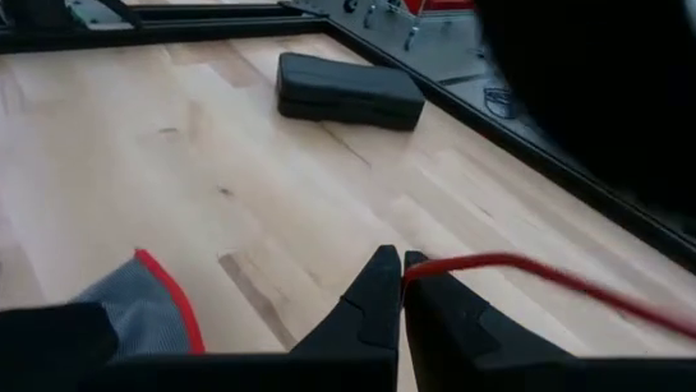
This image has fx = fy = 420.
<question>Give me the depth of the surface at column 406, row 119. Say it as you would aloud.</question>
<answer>Forty-six centimetres.</answer>
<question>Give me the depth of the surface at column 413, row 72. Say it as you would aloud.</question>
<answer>Fifty-six centimetres.</answer>
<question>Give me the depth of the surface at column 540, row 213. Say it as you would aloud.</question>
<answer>Forty centimetres.</answer>
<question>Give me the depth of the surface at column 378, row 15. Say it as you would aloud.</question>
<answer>Three hundred forty centimetres.</answer>
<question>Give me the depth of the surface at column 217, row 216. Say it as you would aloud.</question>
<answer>Thirty-one centimetres.</answer>
